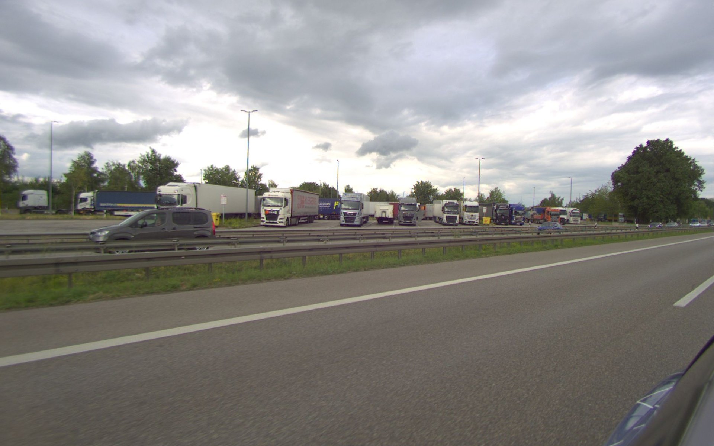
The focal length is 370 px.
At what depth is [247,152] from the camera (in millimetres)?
40548

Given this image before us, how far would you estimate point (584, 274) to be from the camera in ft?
32.5

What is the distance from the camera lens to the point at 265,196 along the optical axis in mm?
37380

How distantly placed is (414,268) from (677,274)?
23.4ft

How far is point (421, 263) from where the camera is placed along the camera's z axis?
483 inches

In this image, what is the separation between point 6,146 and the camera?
40.7 meters

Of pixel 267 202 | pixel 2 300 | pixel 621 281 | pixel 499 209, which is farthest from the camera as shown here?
pixel 499 209

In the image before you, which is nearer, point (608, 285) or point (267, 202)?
point (608, 285)

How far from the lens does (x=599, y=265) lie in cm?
1173

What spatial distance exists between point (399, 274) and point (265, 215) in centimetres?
2898

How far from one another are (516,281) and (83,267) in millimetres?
9132

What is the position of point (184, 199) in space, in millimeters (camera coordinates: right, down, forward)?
(-14662, -1662, 32289)

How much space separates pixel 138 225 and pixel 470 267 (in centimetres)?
1175

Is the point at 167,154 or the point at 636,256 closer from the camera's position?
the point at 636,256

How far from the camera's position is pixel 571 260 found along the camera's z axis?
13393mm

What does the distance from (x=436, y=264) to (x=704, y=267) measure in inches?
327

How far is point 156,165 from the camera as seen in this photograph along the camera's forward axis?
236 feet

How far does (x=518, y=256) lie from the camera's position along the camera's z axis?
14.8 metres

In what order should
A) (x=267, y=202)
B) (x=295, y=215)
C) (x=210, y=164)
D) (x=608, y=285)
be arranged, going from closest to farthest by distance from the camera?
(x=608, y=285) → (x=267, y=202) → (x=295, y=215) → (x=210, y=164)

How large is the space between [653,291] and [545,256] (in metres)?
7.24

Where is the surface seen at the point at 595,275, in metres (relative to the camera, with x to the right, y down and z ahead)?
(6.43, 1.45, 9.74)

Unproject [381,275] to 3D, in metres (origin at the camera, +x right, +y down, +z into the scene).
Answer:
(0.75, 1.41, 9.49)

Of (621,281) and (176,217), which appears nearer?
(621,281)
